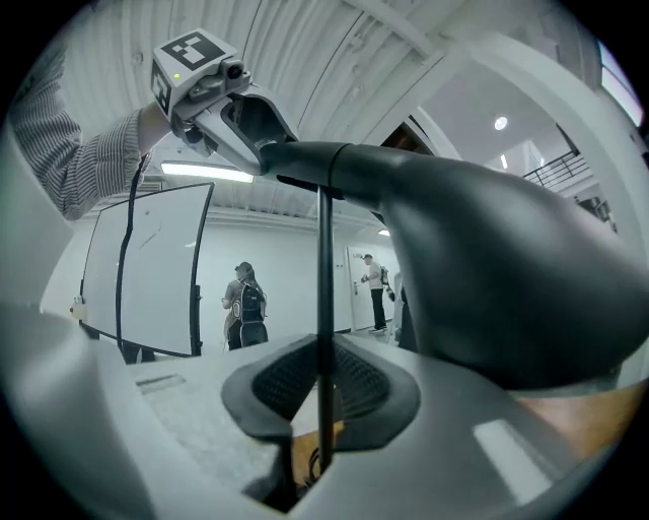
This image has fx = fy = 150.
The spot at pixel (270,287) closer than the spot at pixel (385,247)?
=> Yes.
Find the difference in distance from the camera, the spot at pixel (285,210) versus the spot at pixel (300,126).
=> 1.65 m.
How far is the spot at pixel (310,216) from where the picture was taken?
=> 2.95 m.
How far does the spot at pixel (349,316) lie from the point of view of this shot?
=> 3.42 m.
